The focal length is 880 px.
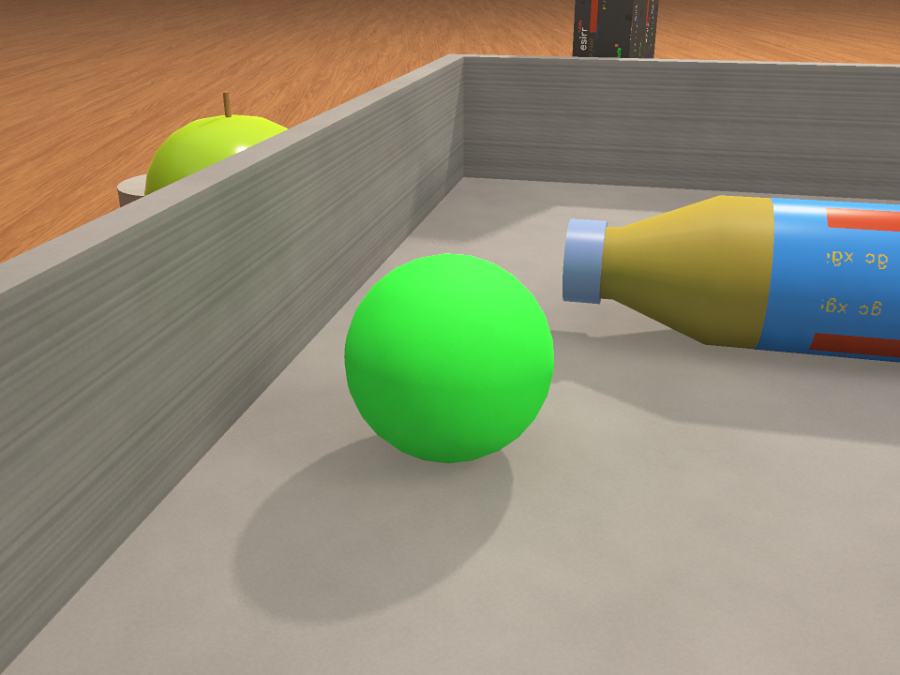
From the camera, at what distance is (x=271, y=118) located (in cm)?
75.3

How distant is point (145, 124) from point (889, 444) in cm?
64.6

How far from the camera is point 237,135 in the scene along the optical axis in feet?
1.145

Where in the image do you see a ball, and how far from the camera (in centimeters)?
(449, 358), 21.1 centimeters

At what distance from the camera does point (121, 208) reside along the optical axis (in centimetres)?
21.6

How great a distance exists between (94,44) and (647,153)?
1.113 m

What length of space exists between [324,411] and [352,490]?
0.045m

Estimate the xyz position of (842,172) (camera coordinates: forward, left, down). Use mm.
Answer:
(493, -221, -93)

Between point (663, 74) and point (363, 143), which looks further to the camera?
point (663, 74)

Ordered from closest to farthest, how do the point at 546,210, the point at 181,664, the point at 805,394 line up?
the point at 181,664 < the point at 805,394 < the point at 546,210

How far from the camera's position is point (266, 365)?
0.927ft

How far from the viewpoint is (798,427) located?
260 mm

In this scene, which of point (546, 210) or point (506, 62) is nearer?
point (546, 210)

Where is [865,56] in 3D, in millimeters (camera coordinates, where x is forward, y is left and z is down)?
(1163, -552, -373)

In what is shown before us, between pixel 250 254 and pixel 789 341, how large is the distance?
0.580ft

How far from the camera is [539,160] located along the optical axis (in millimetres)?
530

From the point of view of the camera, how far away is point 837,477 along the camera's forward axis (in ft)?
0.773

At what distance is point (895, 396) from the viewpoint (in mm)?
278
